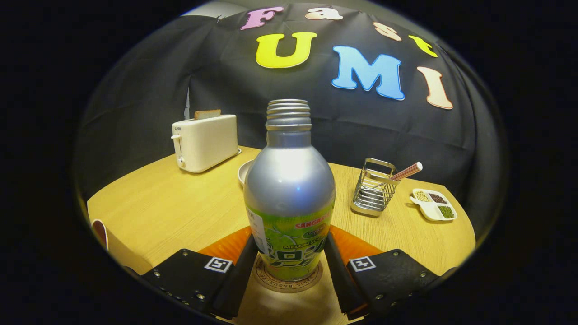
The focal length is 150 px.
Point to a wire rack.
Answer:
(373,193)

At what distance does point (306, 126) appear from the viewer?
83 millimetres

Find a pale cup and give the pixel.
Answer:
(244, 172)

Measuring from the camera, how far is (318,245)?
10.1 cm

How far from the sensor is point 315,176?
8.1 cm

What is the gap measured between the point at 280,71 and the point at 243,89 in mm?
216

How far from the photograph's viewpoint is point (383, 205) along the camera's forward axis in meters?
0.229

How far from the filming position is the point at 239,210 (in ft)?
0.806

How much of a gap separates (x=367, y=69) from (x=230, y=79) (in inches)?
27.13

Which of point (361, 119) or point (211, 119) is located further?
point (361, 119)

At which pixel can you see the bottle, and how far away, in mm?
(289, 189), 75 mm

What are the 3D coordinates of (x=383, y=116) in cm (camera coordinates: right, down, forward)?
(36.5, -24.1, 47.9)

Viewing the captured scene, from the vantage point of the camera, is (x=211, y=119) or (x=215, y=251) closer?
(x=215, y=251)

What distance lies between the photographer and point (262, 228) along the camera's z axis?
86mm

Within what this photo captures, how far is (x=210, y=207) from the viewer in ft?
0.786

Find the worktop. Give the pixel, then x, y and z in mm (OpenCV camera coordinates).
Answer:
(172, 207), at (-245, 92, 217)

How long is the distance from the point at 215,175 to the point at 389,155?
25.12 inches

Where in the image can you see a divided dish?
[433,204]

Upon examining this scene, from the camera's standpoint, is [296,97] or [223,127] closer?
[223,127]

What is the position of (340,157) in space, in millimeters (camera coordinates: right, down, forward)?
(205, -54, 603)

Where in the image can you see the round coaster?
(289, 286)

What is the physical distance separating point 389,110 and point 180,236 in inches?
29.76

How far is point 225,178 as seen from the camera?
34.6 cm
